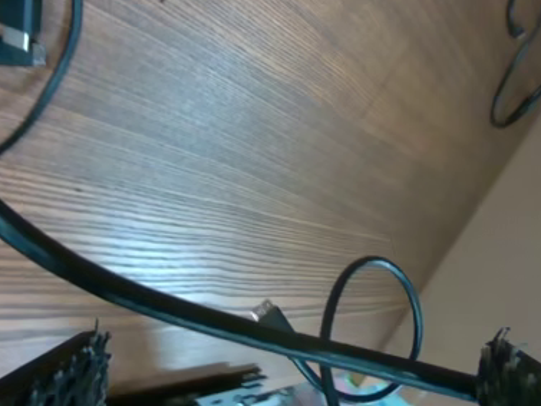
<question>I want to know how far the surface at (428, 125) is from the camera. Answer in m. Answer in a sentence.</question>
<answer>Along the camera's viewing axis, the surface at (428, 125) is 0.574 m out.</answer>
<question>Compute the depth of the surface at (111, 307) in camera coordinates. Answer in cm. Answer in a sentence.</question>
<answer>Looking through the camera, the surface at (111, 307) is about 40.8 cm away.</answer>
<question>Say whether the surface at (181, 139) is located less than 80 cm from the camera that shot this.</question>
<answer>Yep.</answer>
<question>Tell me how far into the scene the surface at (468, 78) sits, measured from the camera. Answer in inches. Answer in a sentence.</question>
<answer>The distance from the camera to the surface at (468, 78) is 22.7 in.</answer>
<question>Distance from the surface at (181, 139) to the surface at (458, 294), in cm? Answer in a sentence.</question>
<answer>The Euclidean distance from the surface at (458, 294) to the surface at (181, 139) measures 69.4 cm.</answer>
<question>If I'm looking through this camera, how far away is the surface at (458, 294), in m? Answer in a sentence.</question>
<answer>The surface at (458, 294) sits 0.862 m from the camera.</answer>
